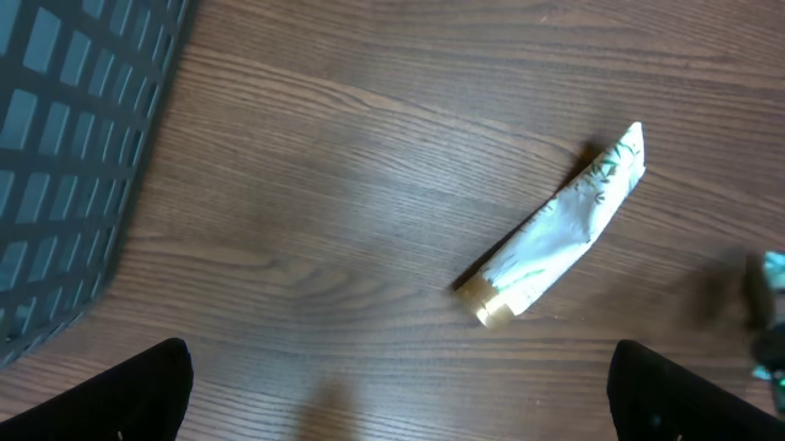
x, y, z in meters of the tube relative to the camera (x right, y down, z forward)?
(0.138, 0.013, 0.336)
